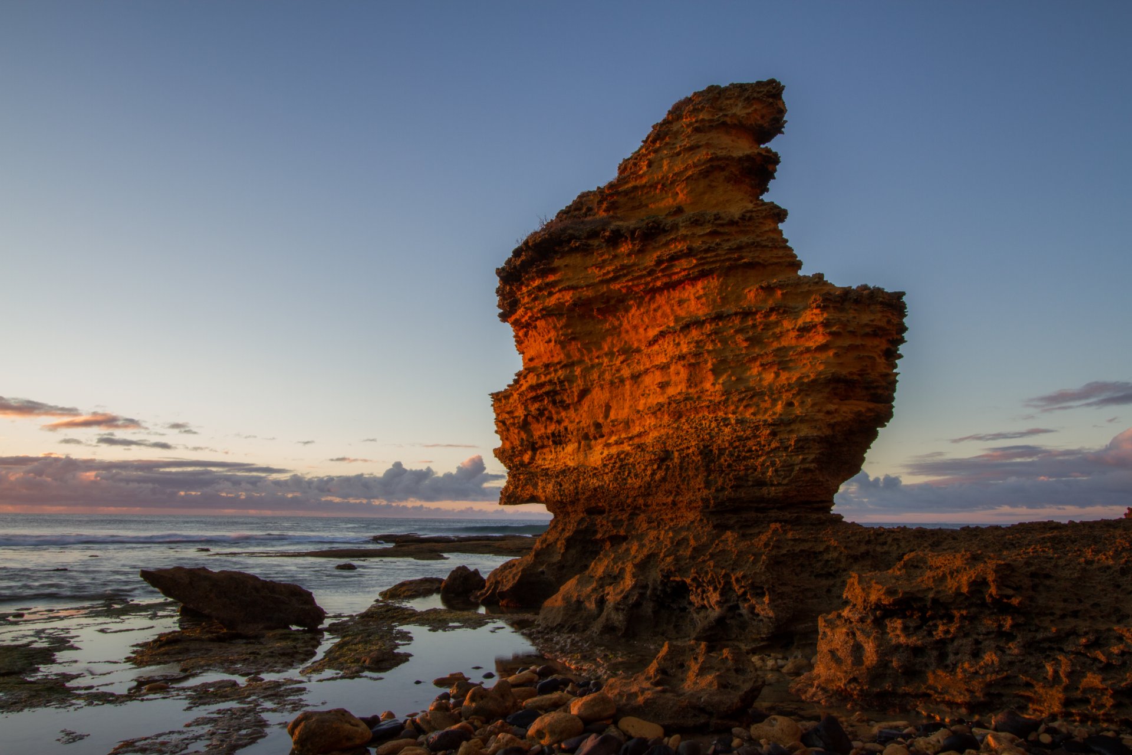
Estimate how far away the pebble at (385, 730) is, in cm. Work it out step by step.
Endpoints: (371, 735), (404, 726)
Physical span ≈ 32.9 cm
Span in pixels = √((404 - 371)² + (735 - 726)²) = 34 px
Focal length ≈ 610 px
Depth = focal length × physical span / span in pixels = 610 × 32.9 / 34 = 590.3 cm
